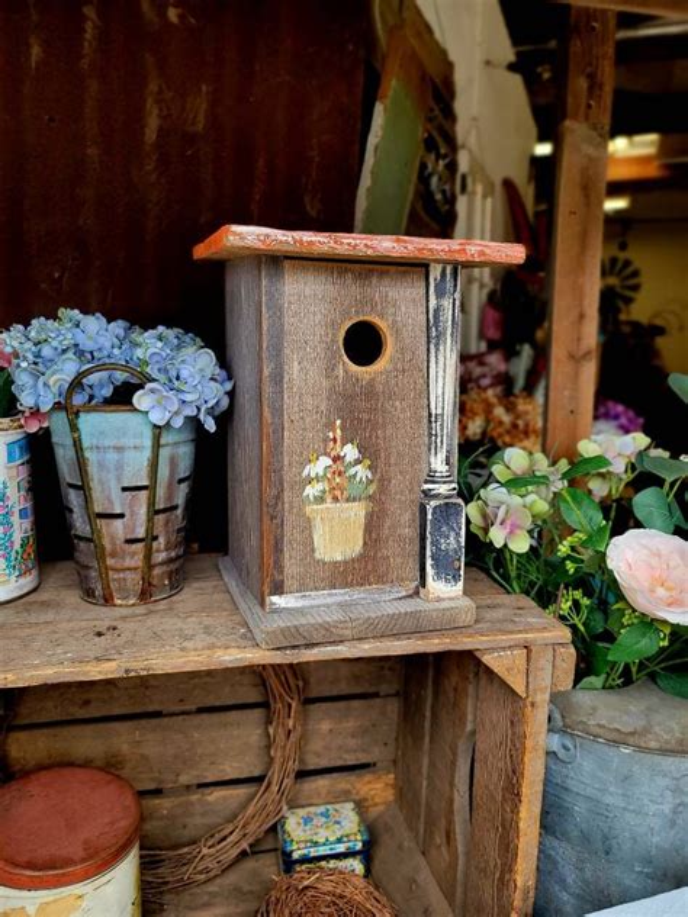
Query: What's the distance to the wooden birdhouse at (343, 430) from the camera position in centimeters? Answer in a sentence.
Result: The scene depth at the wooden birdhouse at (343, 430) is 96.3 centimeters.
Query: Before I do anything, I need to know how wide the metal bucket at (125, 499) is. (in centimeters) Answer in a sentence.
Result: Edge to edge, the metal bucket at (125, 499) spans 9.9 centimeters.
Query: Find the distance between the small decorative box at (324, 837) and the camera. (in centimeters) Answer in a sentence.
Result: The distance between the lens and the small decorative box at (324, 837) is 122.2 centimeters.
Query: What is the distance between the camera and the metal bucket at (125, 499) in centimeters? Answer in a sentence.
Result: Measured from the camera, the metal bucket at (125, 499) is 98.5 centimeters away.
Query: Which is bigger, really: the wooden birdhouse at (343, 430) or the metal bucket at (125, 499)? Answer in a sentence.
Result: Setting the wooden birdhouse at (343, 430) against the metal bucket at (125, 499), the bigger one is the wooden birdhouse.
